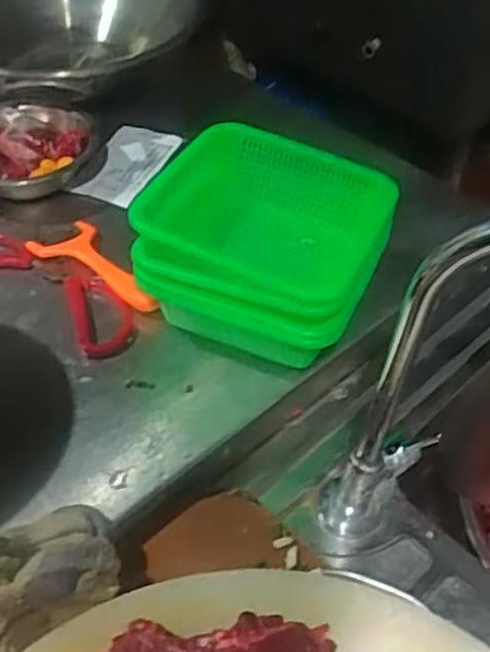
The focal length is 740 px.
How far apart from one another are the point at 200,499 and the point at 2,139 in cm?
46.2

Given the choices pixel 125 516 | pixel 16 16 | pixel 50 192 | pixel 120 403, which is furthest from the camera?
pixel 16 16

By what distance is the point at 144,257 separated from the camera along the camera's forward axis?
584 mm

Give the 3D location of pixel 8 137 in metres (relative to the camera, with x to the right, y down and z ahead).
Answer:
(-0.255, -0.203, 0.793)

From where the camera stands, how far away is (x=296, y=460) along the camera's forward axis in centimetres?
60.7

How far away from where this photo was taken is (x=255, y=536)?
538 mm

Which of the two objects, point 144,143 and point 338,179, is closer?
point 338,179

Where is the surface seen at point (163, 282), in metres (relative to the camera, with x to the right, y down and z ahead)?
(-0.065, -0.035, 0.588)

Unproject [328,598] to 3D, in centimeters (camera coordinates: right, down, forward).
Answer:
(5.1, 16.9, 45.6)

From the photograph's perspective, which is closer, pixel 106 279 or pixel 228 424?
pixel 228 424

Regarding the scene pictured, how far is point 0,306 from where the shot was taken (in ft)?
2.25

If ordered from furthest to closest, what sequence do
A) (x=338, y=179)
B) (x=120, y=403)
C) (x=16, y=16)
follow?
(x=16, y=16) → (x=338, y=179) → (x=120, y=403)

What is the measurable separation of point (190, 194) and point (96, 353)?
16.3 cm

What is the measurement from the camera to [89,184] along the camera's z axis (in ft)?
2.71

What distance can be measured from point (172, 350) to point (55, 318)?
0.362 feet

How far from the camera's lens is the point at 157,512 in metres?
0.54

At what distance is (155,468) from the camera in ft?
1.79

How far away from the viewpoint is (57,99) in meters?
0.83

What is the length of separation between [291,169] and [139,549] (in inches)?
14.00

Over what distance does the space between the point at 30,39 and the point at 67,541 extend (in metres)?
0.83

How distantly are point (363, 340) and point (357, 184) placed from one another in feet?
0.45

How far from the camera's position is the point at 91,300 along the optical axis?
67.9 centimetres

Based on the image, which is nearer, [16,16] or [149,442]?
[149,442]
